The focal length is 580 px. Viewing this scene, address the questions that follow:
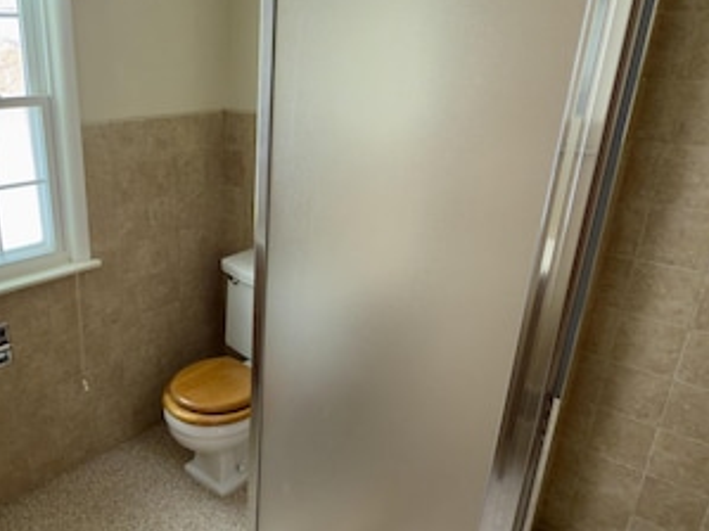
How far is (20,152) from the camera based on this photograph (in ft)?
5.55

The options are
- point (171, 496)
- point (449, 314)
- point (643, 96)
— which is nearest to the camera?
point (449, 314)

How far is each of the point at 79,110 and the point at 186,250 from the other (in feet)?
2.40

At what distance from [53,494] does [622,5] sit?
2.17 m

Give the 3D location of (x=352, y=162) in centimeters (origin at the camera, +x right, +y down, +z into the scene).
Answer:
(-2, -18, 108)

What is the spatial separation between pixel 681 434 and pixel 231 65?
1894 mm

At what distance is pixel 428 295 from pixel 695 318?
104 centimetres

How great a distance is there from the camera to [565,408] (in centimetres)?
200

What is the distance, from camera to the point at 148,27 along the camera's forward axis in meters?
1.92

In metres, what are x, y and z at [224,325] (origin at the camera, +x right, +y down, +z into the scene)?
(-0.61, 0.28, 2.58)

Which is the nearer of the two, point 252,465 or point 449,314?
point 449,314

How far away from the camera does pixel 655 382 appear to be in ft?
6.14

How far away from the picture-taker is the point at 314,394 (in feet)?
4.17

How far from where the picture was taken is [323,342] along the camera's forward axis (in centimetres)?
122

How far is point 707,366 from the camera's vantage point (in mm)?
1801

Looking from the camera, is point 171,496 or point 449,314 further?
point 171,496

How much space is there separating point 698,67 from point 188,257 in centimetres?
166

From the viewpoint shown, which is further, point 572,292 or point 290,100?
point 290,100

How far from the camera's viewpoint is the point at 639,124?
1726 millimetres

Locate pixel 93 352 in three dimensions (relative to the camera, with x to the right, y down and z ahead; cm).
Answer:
(-99, 33, 202)

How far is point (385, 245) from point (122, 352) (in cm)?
149

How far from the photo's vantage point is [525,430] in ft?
3.29

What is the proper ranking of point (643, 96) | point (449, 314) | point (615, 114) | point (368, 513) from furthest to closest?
point (643, 96)
point (368, 513)
point (449, 314)
point (615, 114)
